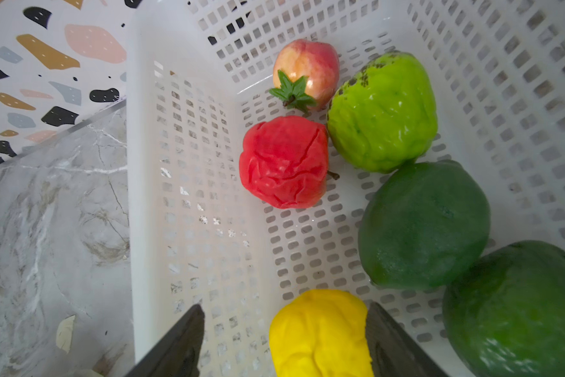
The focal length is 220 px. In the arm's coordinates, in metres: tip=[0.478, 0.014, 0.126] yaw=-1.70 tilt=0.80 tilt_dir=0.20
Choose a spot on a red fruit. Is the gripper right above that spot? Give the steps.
Red fruit: pixel (284, 156)
Where the gripper would land: (308, 295)
Offset right in the image ≈ -0.004 m
Offset up in the image ≈ 0.078 m
Image right, in the arm's axes = (cos(yaw), sin(yaw)) = (cos(-1.70), sin(-1.70)) = (-0.129, -0.992)
Image up, in the arm's axes = (-sin(yaw), cos(yaw)) = (0.992, -0.129)
Move = offset right × image right + offset up × image up = -0.004 × (-0.129, -0.992) + 0.078 × (0.992, -0.129) = (0.078, -0.006) m
Target = tip + move = (0.478, 0.014) + (0.078, -0.006) = (0.556, 0.008) m
Distance to move = √(0.078² + (-0.006)²) = 0.078 m
Lined up (within 0.02 m)? 0.078 ≥ 0.02, so no
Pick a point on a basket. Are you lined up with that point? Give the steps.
Basket: pixel (224, 252)
Where the gripper would land: (308, 295)
Offset right in the image ≈ -0.066 m
Offset up in the image ≈ 0.026 m
Image right, in the arm's axes = (cos(yaw), sin(yaw)) = (cos(-1.70), sin(-1.70)) = (-0.129, -0.992)
Image up, in the arm's axes = (-sin(yaw), cos(yaw)) = (0.992, -0.129)
Move = offset right × image right + offset up × image up = -0.066 × (-0.129, -0.992) + 0.026 × (0.992, -0.129) = (0.034, 0.062) m
Target = tip + move = (0.478, 0.014) + (0.034, 0.062) = (0.512, 0.076) m
Distance to move = √(0.034² + 0.062²) = 0.071 m
Lined up (within 0.02 m)? 0.071 ≥ 0.02, so no
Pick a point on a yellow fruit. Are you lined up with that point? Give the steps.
Yellow fruit: pixel (316, 334)
Where the gripper would land: (308, 295)
Offset right in the image ≈ 0.007 m
Offset up in the image ≈ -0.017 m
Image right, in the arm's axes = (cos(yaw), sin(yaw)) = (cos(-1.70), sin(-1.70)) = (-0.129, -0.992)
Image up, in the arm's axes = (-sin(yaw), cos(yaw)) = (0.992, -0.129)
Move = offset right × image right + offset up × image up = 0.007 × (-0.129, -0.992) + (-0.017) × (0.992, -0.129) = (-0.018, -0.005) m
Target = tip + move = (0.478, 0.014) + (-0.018, -0.005) = (0.460, 0.009) m
Distance to move = √((-0.018)² + (-0.005)²) = 0.019 m
Lined up (within 0.02 m)? 0.019 < 0.02, so yes
